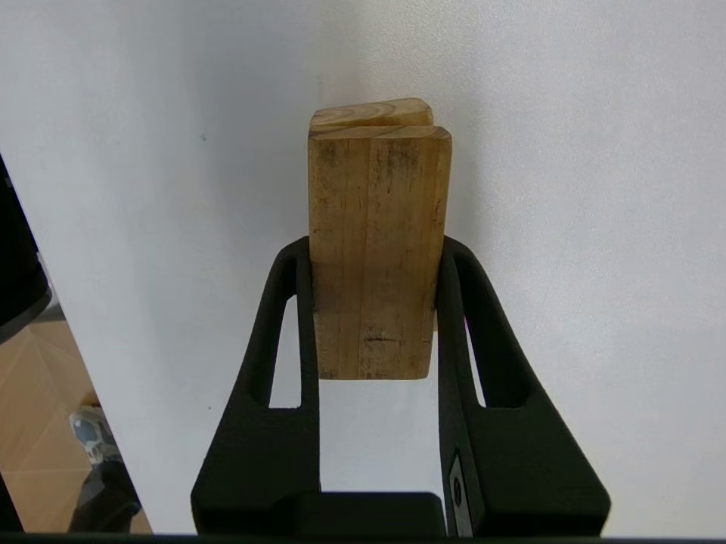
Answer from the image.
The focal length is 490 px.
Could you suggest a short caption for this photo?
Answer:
Gripper over a tabletop
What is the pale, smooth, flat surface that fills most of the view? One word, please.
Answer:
Table
Now determine: point column 548, row 258 or the rectangular building blocks @ column 375, row 241, which is farther from the camera?
Answer:
Point column 548, row 258
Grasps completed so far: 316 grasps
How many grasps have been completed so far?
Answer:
So far, 316 grasps have been completed.
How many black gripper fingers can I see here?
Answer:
There are two black gripper fingers.
